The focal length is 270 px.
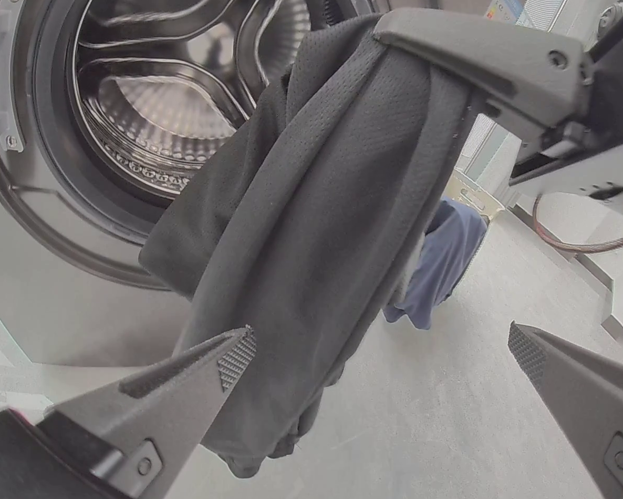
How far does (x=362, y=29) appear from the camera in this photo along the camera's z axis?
0.079 m

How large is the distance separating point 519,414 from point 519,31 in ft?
2.926

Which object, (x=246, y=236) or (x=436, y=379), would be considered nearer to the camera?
(x=246, y=236)

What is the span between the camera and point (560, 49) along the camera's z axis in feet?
0.139

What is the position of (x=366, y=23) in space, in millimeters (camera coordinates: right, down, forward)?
(16, -82, 77)

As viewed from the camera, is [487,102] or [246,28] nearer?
[487,102]

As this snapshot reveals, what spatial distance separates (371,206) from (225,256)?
64 millimetres

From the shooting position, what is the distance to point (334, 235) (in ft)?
0.337

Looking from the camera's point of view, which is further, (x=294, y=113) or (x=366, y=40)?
(x=294, y=113)

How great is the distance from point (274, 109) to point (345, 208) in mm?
54

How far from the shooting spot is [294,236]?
4.25 inches

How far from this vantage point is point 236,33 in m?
0.363

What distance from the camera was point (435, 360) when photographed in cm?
66.3

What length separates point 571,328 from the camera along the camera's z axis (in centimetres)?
92.7

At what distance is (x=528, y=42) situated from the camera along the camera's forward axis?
0.156 ft

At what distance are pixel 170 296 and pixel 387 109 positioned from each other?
35.5 cm

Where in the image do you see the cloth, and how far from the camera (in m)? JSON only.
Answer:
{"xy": [325, 211], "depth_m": 0.099}

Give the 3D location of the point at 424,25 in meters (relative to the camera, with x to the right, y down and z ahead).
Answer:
(0.034, -0.073, 0.064)
